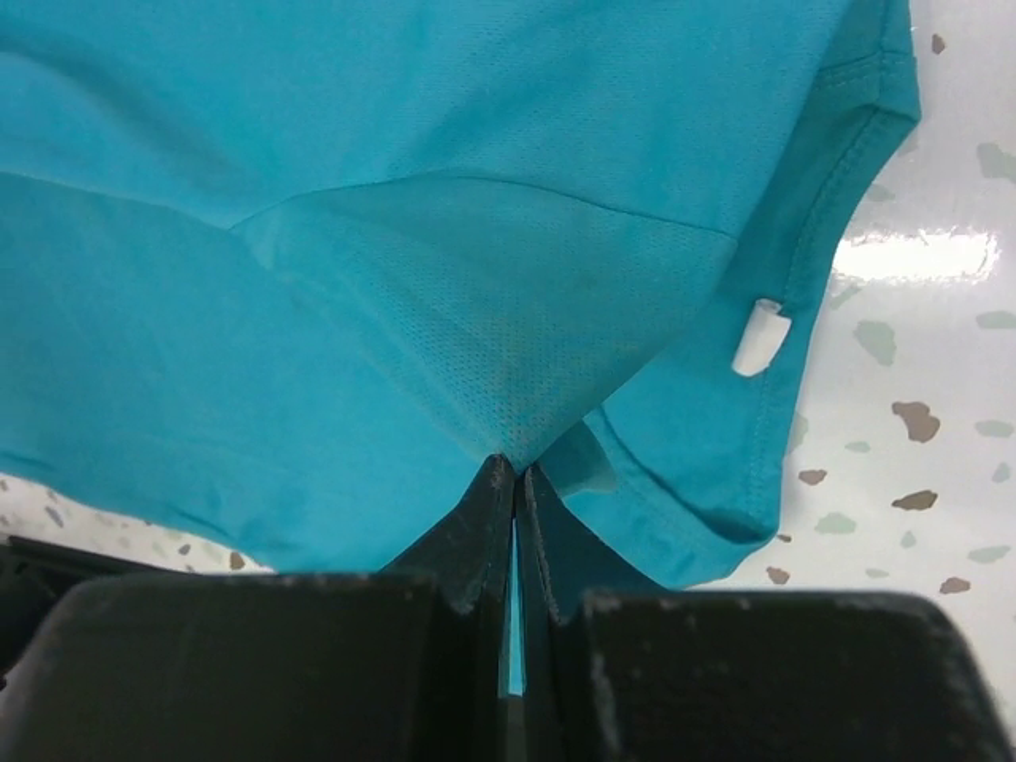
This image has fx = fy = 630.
How far is it from the small white tag at (767, 329) over to the teal fabric at (542, 226)? Reply in plain English. Answer: Best guess: 8.8 centimetres.
Would the small white tag at (767, 329) go between two walls 2.8 centimetres apart? (Y/N) Answer: Y
distance from camera to the small white tag at (767, 329)? Reply in plain English. Answer: I'd estimate 21.8 centimetres.
How long is the small white tag at (767, 329) at its longest point? Reply in plain English. Answer: around 2.8 centimetres
